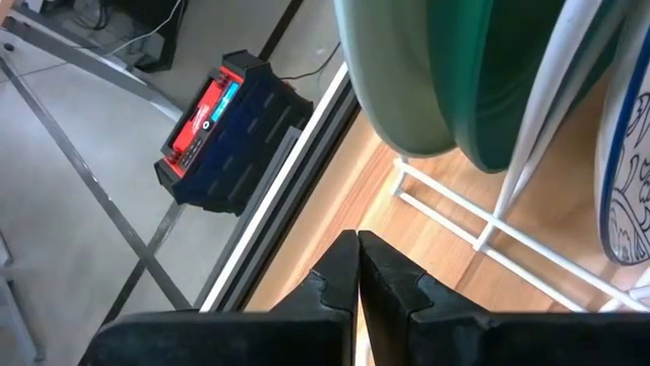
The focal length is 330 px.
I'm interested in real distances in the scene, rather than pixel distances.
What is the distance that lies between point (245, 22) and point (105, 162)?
1.190 meters

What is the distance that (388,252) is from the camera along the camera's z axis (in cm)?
8.6

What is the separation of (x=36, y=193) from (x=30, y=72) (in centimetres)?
117.0

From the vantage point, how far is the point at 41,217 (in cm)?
219.3

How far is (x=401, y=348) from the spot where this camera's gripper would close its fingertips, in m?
0.048

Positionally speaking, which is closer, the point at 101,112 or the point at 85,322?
the point at 85,322

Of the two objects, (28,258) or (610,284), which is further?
(28,258)

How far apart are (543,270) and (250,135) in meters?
1.049

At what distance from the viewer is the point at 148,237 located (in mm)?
1645

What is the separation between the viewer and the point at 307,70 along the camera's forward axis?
4.676 ft

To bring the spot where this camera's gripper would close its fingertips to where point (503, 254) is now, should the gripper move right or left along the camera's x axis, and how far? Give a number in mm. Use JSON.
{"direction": "right", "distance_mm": 104}

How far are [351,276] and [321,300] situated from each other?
13 mm

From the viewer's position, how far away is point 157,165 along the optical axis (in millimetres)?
1106

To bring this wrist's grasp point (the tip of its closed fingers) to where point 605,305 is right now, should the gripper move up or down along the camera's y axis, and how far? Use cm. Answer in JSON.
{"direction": "down", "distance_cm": 4.8}

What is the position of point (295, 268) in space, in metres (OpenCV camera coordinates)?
(-0.028, 0.070, 0.280)

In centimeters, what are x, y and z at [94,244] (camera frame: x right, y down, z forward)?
(-132.4, 33.1, 185.2)

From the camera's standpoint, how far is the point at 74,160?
7.017 ft

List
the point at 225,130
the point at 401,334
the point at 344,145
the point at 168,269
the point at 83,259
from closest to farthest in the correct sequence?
the point at 401,334 → the point at 344,145 → the point at 225,130 → the point at 168,269 → the point at 83,259

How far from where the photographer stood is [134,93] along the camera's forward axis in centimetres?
171.7

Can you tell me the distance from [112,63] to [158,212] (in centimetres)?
81.3

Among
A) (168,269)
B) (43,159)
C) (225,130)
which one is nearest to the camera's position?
(225,130)

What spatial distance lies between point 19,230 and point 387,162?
118.62 inches

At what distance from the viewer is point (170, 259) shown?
1.542 meters

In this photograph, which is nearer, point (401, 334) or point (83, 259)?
point (401, 334)

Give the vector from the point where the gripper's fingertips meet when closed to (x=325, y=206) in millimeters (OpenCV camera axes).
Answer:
(-12, -2, 170)

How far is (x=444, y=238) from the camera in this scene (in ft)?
0.757

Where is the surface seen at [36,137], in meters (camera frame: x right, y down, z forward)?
(-2.202, -0.366, 2.456)
